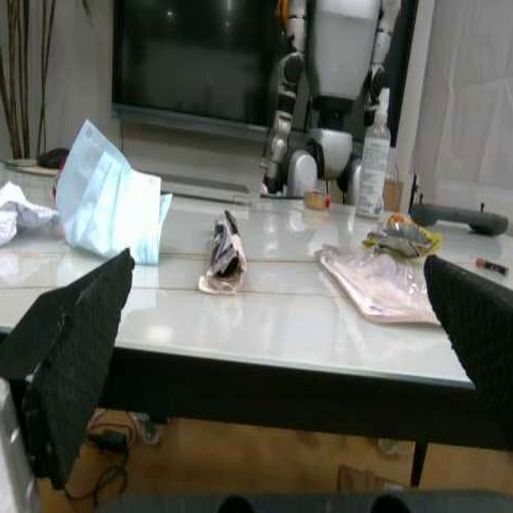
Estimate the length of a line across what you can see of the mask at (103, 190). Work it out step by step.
Actual size ≈ 11.4 cm
Edges: (58, 181), (169, 204)
Size in pixels = √((169 - 58)² + (204 - 181)²) = 113 px
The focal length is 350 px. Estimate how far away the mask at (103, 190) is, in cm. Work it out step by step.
Distance = focal length · actual size / size in pixels = 350 · 11.4 / 113 = 35.3 cm
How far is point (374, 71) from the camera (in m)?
1.130
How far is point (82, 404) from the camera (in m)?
0.088
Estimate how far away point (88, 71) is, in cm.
248.2
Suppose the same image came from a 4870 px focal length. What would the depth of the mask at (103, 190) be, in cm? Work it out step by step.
Distance = focal length · actual size / size in pixels = 4870 · 11.4 / 113 = 491.3 cm
